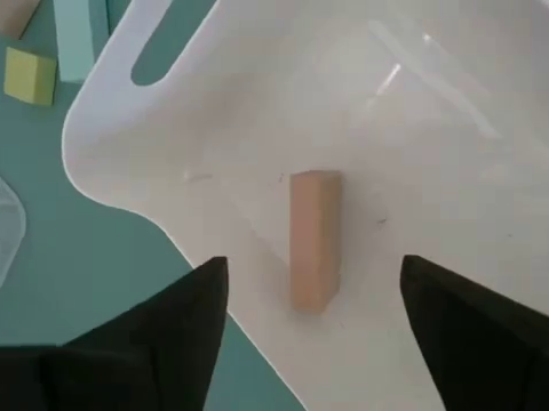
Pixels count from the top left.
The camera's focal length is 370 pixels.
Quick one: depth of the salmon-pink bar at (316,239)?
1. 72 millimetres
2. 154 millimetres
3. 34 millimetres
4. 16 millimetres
2
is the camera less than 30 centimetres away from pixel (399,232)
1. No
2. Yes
2
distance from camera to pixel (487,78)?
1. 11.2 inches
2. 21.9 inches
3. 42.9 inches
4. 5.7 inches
4
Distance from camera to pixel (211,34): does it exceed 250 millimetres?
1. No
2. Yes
1
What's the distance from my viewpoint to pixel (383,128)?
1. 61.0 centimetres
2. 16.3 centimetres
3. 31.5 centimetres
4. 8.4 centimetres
2
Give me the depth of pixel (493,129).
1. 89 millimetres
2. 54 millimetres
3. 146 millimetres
3
